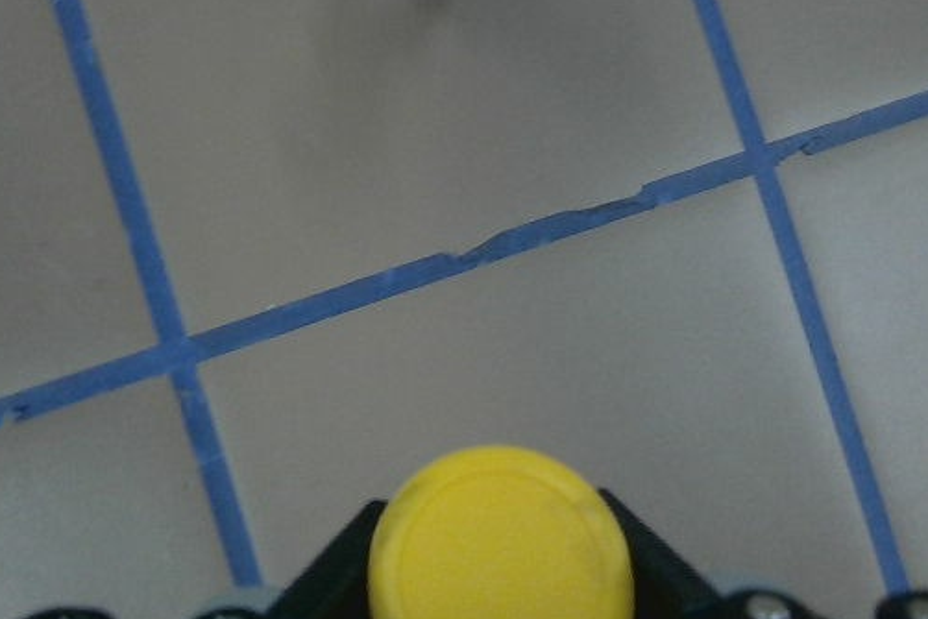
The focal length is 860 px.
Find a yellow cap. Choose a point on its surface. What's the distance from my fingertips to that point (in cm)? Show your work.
Where the fingertips would meet: pixel (486, 541), depth ≈ 16.0 cm
Yellow cap: pixel (498, 558), depth ≈ 12.0 cm
Forward = object depth - fingertip depth = 12.0 - 16.0 = -4.0 cm
Right of the fingertips ≈ -0.1 cm
Down from the fingertips ≈ -1.2 cm
Distance = √(forward² + right² + down²) = √((-4.0)² + (-0.1)² + (-1.2)²) = 4.2 cm
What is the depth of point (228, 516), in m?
0.308
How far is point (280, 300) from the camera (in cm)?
31.5
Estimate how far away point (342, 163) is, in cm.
32.2
